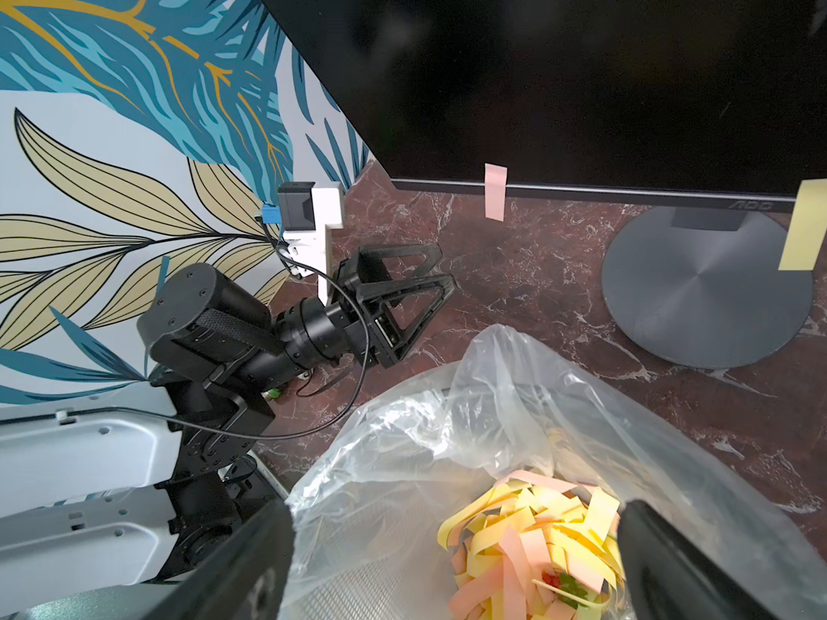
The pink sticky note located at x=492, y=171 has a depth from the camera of 313 millimetres.
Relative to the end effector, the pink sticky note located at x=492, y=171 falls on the right.
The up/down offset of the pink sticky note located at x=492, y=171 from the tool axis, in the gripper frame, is 52 millimetres up.
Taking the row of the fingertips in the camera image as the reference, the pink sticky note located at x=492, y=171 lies above it.
